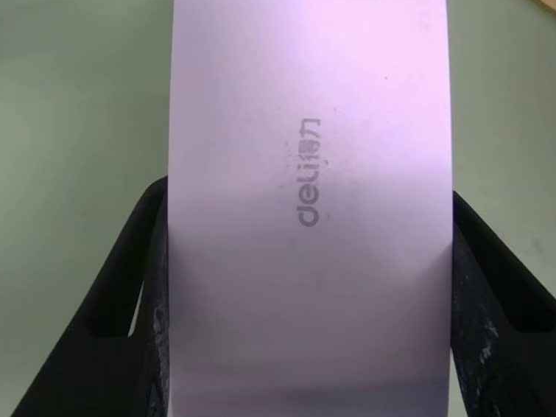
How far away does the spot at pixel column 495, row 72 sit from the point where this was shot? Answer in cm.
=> 20.0 centimeters
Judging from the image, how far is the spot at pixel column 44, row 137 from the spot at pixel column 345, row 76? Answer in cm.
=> 16.4 centimeters
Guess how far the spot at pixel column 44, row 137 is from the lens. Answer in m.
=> 0.214 meters
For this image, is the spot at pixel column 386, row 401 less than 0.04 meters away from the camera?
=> No
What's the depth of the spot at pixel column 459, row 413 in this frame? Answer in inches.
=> 7.8 inches
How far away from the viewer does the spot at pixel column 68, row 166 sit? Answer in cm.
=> 21.2 centimeters
